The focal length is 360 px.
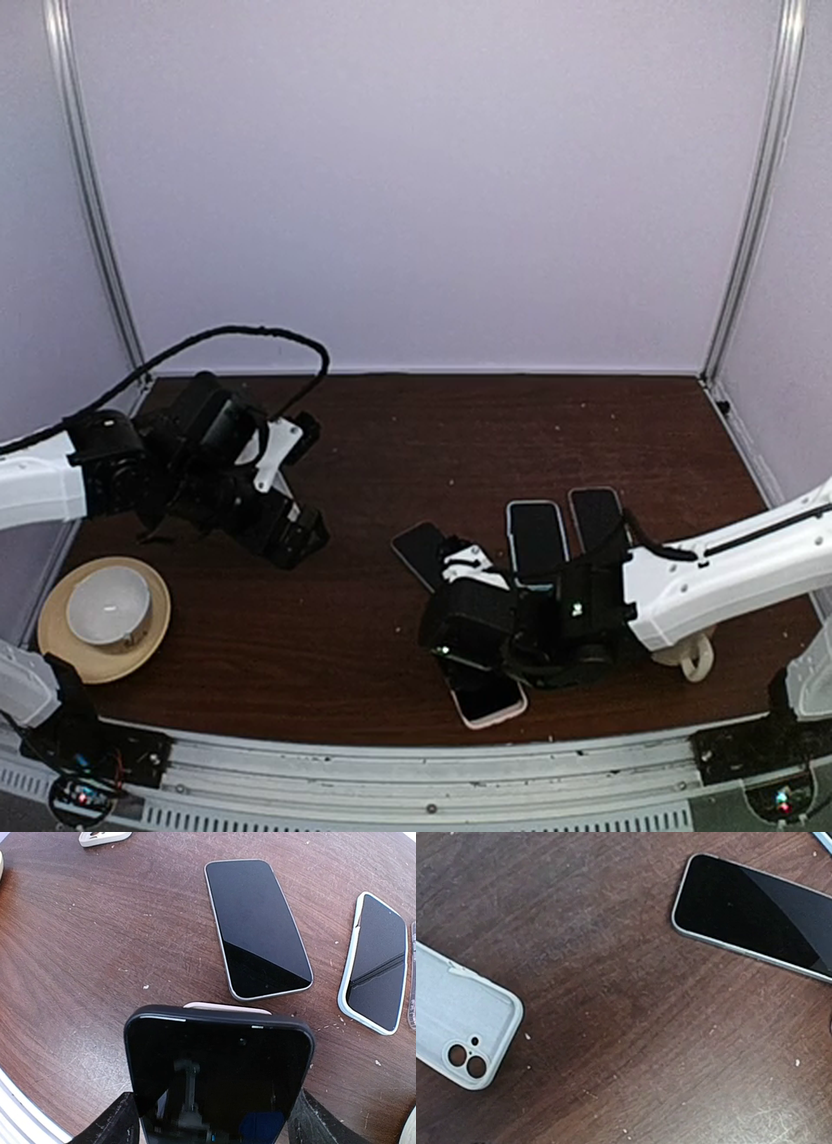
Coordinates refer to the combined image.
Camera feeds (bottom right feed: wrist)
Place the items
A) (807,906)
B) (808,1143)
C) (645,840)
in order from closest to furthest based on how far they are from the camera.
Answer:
(808,1143) → (807,906) → (645,840)

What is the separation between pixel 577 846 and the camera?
28.1 centimetres

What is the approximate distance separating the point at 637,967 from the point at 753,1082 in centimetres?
11.6

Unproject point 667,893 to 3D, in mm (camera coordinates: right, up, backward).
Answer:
(33, 72, -270)

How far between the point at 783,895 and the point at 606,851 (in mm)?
145

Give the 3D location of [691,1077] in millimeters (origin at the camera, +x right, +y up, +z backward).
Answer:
(46, -61, -242)

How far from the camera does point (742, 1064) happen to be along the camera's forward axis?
243 mm

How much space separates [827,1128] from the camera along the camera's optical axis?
231 millimetres

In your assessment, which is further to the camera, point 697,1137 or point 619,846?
point 619,846

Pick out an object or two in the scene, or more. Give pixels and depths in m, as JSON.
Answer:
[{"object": "grey-white empty case", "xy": [433, 1005], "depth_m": 0.252}]

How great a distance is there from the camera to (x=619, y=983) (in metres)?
0.257

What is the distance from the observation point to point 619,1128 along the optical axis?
0.236m

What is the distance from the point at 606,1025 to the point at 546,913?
0.314 ft

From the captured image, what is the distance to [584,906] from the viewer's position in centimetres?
26.9

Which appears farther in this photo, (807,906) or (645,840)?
(645,840)

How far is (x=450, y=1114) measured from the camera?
0.240 meters

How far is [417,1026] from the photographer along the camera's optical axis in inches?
9.83

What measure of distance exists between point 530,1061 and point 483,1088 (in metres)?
0.041
